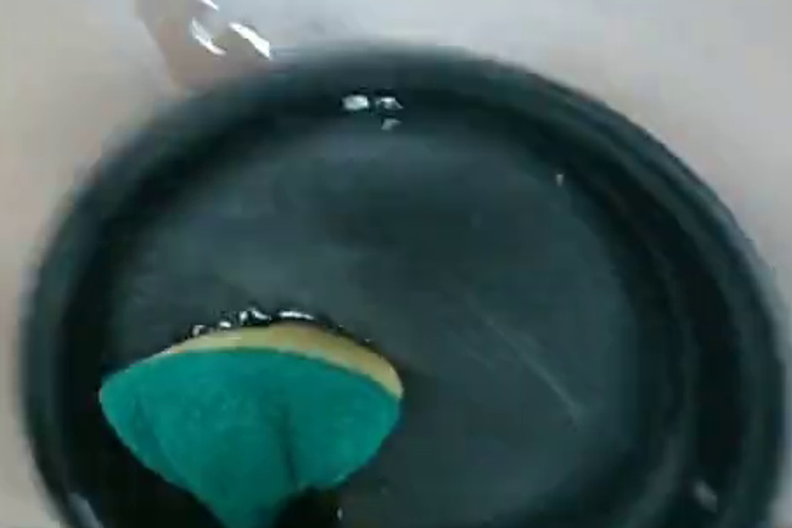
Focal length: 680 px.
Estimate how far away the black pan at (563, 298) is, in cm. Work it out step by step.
Physical size ≈ 16.1 cm
Opposite edges: (43, 262), (786, 411)
Apparent size = sqrt((786 - 43)^2 + (411 - 262)^2) = 758 px
Depth = focal length * physical size / apparent size = 680 * 16.1 / 758 = 14.4 cm
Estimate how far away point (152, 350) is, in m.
0.172
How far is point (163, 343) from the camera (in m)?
0.172
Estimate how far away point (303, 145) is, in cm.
15.0
